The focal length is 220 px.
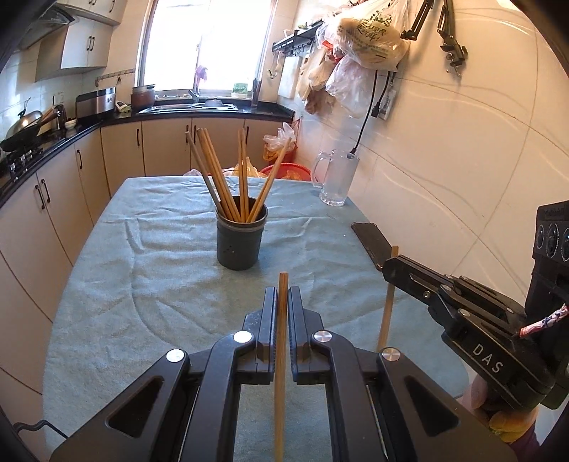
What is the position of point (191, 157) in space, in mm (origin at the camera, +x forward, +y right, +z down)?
(1408, -660, -568)

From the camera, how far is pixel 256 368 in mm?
68

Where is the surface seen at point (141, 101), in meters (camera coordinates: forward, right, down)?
(1.239, -1.146, -1.097)

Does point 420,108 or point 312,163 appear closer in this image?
point 420,108

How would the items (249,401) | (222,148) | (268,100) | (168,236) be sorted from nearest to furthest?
(249,401) < (168,236) < (222,148) < (268,100)

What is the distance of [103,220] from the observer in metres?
0.37

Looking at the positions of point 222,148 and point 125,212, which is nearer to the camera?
point 125,212

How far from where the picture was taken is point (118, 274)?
0.29 metres

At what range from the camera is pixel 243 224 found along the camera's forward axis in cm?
30.5

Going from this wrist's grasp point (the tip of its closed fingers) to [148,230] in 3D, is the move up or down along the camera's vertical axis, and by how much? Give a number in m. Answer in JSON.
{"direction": "up", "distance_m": 0.047}

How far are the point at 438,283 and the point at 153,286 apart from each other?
1.181 feet

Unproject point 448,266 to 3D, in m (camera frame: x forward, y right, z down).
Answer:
(0.443, 0.426, 0.077)

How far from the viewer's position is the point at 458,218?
41.2 cm

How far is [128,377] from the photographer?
17.7 cm

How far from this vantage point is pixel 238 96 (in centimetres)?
167.5

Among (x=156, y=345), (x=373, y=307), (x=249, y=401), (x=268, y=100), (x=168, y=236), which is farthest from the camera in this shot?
(x=268, y=100)

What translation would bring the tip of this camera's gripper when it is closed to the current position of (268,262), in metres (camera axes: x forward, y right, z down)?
(0.267, -0.026, 0.012)

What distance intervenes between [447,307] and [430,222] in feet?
1.71

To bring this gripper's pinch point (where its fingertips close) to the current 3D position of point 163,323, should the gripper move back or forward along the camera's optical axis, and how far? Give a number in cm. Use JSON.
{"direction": "forward", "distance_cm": 12.5}

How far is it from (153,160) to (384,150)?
1475 mm

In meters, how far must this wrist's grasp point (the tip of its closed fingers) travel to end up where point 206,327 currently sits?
0.20

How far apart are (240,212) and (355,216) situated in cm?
36.5

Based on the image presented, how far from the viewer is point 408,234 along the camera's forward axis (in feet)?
1.90

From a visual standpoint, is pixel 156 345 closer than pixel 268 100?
Yes

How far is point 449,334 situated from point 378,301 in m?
0.31

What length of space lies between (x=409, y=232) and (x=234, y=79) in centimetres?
195.0

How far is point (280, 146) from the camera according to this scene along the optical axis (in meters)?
1.30
